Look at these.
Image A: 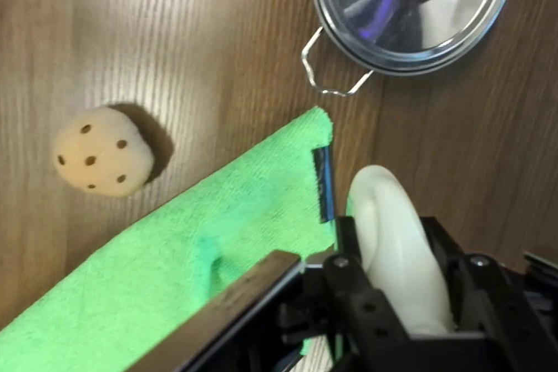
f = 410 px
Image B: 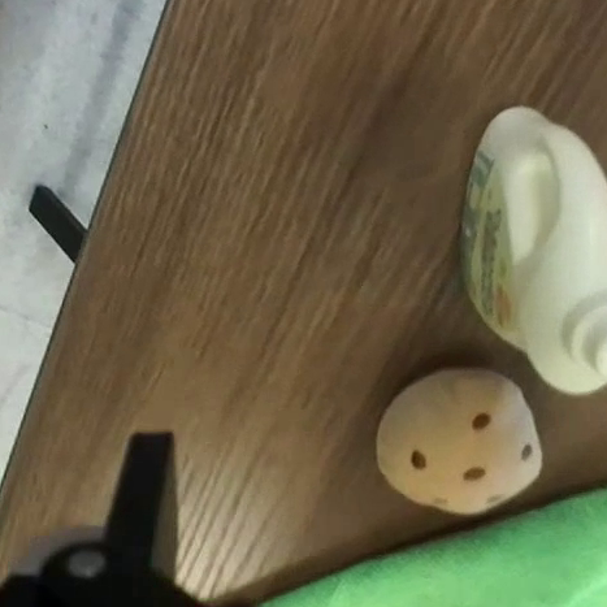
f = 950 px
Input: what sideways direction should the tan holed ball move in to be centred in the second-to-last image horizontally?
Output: right
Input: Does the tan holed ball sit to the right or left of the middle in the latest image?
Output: right
